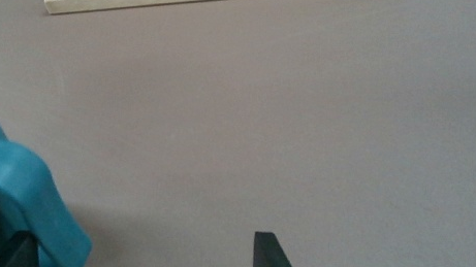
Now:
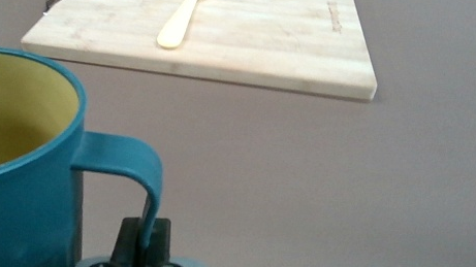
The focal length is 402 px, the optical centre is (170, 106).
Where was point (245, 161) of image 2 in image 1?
[291, 53]
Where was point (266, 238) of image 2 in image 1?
[331, 110]
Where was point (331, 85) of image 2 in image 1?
out of view
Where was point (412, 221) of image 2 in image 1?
out of view
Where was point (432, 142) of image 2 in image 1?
out of view
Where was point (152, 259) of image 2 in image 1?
on the gripper
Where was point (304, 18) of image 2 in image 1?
out of view
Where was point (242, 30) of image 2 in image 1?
out of view
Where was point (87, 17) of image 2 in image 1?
out of view
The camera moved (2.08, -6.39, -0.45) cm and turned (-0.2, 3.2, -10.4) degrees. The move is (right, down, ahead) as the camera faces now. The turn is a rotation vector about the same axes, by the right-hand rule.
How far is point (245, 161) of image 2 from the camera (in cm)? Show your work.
Same point in image 1: (291, 53)
Lens distortion: small
Corrected for the turn = (291, 53) rotated by (0.2, -3.2, 10.4) degrees = (275, 73)
Parallax in y = 73 − 161 = -88 px
Pixels from centre = 73 − 106 = -33 px
Depth = (focal length × move down − pixels from centre × move ahead) ÷ parallax = (402 × (-6.39) − (-33) × (-0.45)) ÷ (-88) = (-2568.78 − 14.85) ÷ (-88) = -2583.63 ÷ (-88) = 29.4 cm
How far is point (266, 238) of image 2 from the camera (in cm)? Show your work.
Same point in image 1: (331, 110)
Lens distortion: small
Corrected for the turn = (331, 110) rotated by (0.2, -3.2, 10.4) degrees = (302, 135)
Parallax in y = 135 − 238 = -103 px
Pixels from centre = 135 − 106 = 29 px
Depth = (focal length × move down − pixels from centre × move ahead) ÷ parallax = (402 × (-6.39) − 29 × (-0.45)) ÷ (-103) = (-2568.78 − (-13.05)) ÷ (-103) = -2555.73 ÷ (-103) = 24.8 cm
